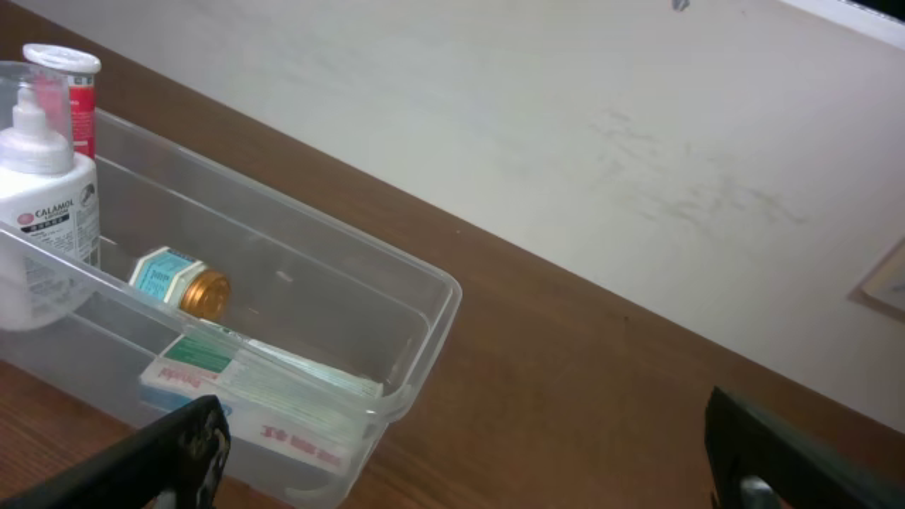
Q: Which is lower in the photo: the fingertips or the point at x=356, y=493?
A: In the photo, the point at x=356, y=493 appears lower than the fingertips.
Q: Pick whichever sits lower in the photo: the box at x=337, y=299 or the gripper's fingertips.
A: The gripper's fingertips are lower in the photo.
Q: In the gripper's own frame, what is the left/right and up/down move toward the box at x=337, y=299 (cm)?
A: Shift 7.8 cm to the left and 8.9 cm down.
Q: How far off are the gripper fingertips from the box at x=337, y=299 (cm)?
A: Around 23.5 cm, I'd say.
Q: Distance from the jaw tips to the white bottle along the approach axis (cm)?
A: 15.4 cm along the approach axis.
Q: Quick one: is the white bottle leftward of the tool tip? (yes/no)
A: yes
